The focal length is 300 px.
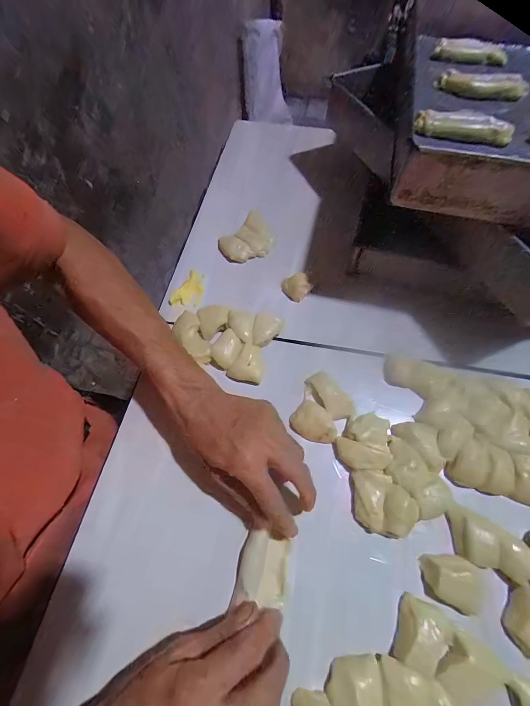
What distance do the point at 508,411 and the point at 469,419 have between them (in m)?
0.044

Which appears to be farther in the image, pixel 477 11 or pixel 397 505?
pixel 477 11

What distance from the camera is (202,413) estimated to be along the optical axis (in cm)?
27.7

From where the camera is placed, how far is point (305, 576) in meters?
0.346

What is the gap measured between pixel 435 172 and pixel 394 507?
0.309 m

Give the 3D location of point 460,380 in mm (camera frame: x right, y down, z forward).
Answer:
(213, 30, 325)

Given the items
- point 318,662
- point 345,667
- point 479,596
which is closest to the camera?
point 345,667

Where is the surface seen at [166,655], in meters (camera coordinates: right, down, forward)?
(-0.070, 0.214, 0.211)

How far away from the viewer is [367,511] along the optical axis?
0.921 feet

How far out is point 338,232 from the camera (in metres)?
0.424

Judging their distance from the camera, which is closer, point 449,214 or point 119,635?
point 119,635

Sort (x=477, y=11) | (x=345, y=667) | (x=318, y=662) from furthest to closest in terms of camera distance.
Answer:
(x=477, y=11) > (x=318, y=662) > (x=345, y=667)

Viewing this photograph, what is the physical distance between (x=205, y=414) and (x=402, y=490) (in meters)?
0.199

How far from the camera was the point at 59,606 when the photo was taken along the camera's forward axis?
0.813ft

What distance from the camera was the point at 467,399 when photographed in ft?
1.050

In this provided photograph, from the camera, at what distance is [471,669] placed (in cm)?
23.5

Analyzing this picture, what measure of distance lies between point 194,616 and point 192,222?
556mm

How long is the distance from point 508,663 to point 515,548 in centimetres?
8.5

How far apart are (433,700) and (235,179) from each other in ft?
1.834

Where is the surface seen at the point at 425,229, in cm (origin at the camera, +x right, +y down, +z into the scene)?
(17.7, -13.6, 33.0)

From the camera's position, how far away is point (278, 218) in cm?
45.5

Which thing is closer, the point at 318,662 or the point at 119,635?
the point at 119,635

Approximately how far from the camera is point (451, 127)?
375 millimetres
